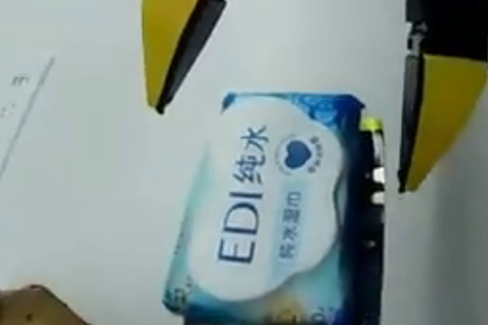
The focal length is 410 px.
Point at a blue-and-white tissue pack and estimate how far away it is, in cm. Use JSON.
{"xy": [262, 260], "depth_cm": 18.8}
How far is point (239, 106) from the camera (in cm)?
22.9
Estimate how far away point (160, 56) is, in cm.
12.6
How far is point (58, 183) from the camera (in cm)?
32.0
